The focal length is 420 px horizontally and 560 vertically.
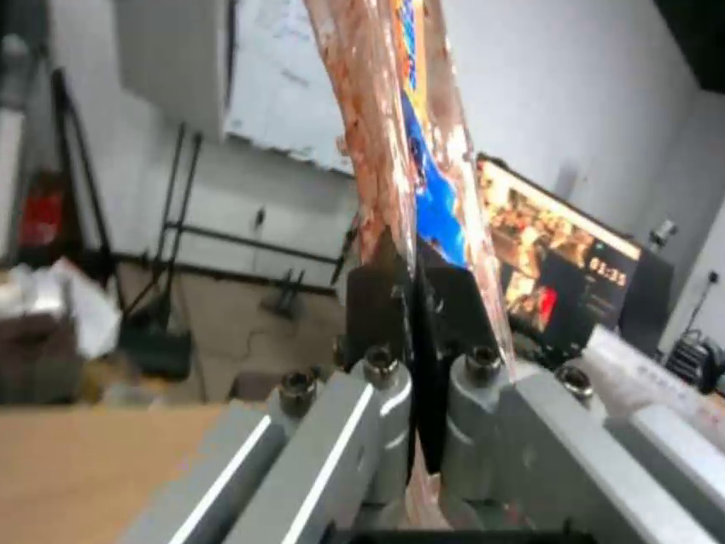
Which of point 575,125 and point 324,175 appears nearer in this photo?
point 324,175

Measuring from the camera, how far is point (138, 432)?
550mm

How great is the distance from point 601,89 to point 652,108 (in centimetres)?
125.5

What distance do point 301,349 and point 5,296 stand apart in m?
1.930

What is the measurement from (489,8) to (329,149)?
1670mm

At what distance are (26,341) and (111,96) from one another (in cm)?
183.6

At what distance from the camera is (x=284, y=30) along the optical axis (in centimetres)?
251.9

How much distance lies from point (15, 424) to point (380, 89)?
0.580m

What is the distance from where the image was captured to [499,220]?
1502 millimetres

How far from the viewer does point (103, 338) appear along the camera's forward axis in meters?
1.505

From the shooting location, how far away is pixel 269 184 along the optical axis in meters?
2.923

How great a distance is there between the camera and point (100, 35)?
85.77 inches

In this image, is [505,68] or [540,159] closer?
[505,68]

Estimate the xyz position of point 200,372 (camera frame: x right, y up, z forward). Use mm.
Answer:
(-826, -384, 2128)

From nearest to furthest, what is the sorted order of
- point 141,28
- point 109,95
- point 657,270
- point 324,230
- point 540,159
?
point 141,28 < point 657,270 < point 109,95 < point 324,230 < point 540,159

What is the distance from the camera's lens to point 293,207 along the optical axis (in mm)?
3091

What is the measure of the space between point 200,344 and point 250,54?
1313 mm

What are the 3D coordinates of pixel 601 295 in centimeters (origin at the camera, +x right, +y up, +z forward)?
(84.4, -6.3, 145.5)

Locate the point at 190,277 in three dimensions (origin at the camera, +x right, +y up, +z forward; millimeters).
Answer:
(-1162, -28, 2822)

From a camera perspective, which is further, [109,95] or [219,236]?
[219,236]

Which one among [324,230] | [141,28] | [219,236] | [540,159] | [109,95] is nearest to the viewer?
[141,28]

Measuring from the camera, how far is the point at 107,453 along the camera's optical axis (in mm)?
509

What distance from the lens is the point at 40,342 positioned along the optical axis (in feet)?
2.800
